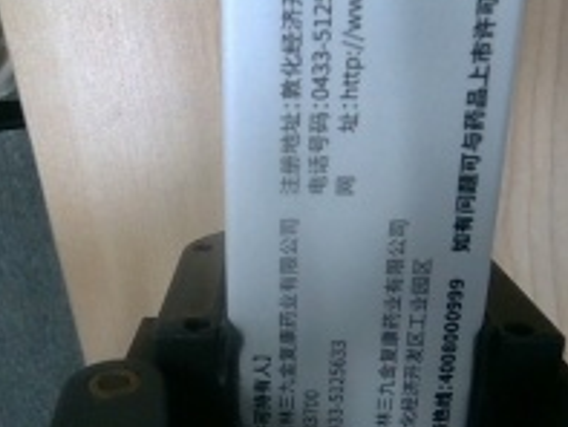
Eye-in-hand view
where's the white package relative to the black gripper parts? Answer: Between them
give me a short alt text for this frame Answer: Printed white package at a black gripper
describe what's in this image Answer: A white box printed with Chinese text sits between the black jaws of a gripper, with a light wood surface behind it.
Need depth of the point at (361,243) from the camera. I need it in centimetres. Answer: 7.3
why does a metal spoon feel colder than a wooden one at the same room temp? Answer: Metal conducts heat away from your hand faster than wood does.
Depth estimate for point (275,408), please. I need it in centimetres. Answer: 7.8
